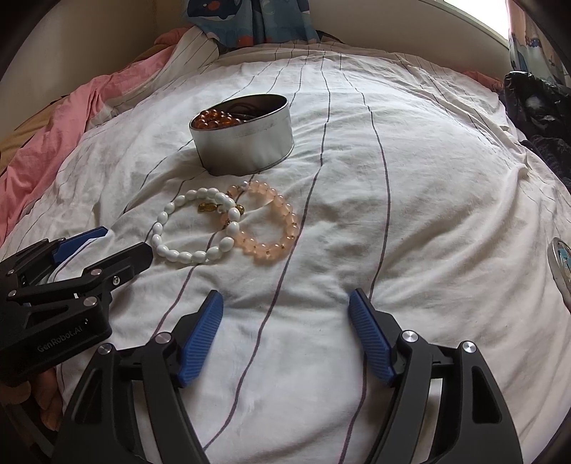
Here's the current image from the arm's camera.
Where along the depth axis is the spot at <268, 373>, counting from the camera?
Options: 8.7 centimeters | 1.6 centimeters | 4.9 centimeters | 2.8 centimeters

8.7 centimeters

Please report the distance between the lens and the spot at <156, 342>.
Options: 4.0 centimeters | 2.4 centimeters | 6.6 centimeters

6.6 centimeters

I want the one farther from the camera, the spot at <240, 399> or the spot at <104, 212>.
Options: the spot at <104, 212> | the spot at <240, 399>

the spot at <104, 212>

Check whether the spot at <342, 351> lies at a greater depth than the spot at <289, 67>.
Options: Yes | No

No

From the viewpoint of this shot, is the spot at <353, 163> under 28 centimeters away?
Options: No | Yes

Yes

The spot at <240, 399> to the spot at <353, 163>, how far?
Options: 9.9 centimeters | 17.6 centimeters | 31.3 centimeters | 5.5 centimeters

17.6 centimeters

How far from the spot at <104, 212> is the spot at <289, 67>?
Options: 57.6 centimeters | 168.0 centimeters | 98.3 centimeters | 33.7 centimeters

57.6 centimeters

